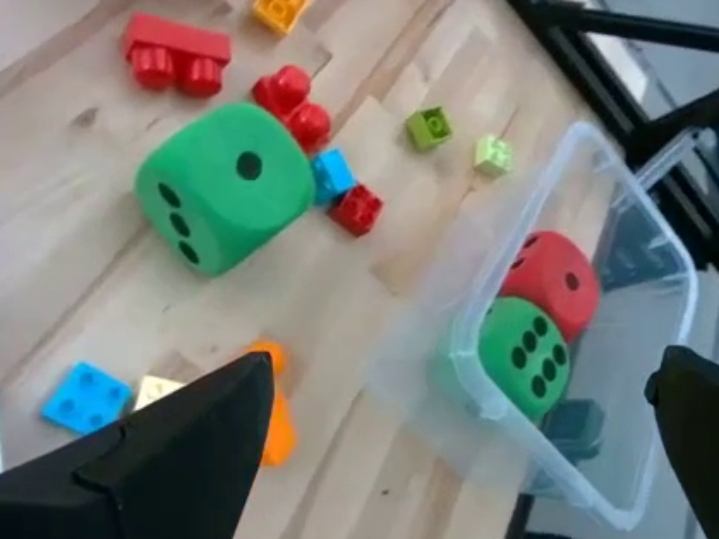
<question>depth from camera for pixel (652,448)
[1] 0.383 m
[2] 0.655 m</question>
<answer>[1] 0.383 m</answer>
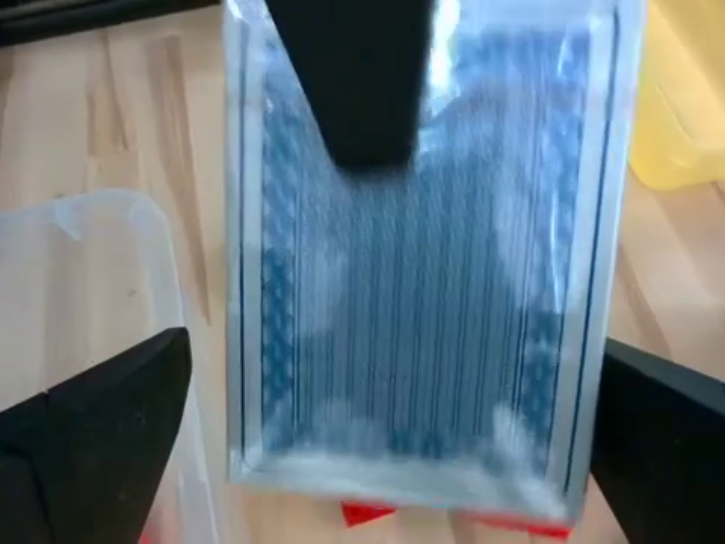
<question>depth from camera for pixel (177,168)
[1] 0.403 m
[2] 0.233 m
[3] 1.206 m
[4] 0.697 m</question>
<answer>[1] 0.403 m</answer>
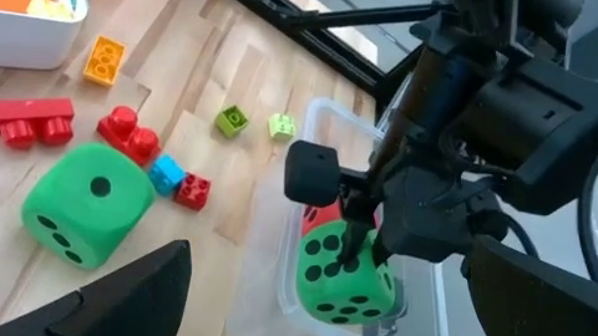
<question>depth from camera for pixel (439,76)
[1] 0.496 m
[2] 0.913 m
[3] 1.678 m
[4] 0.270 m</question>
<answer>[4] 0.270 m</answer>
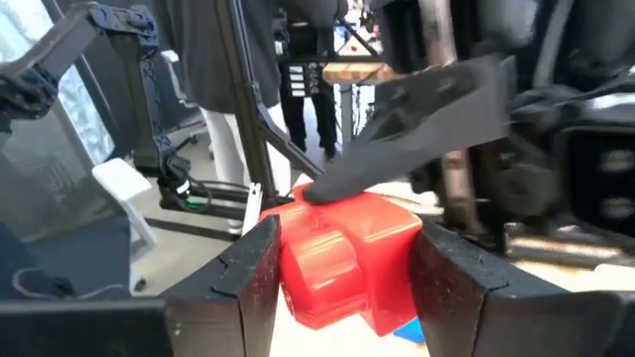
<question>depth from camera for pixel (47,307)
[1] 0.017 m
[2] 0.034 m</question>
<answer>[2] 0.034 m</answer>
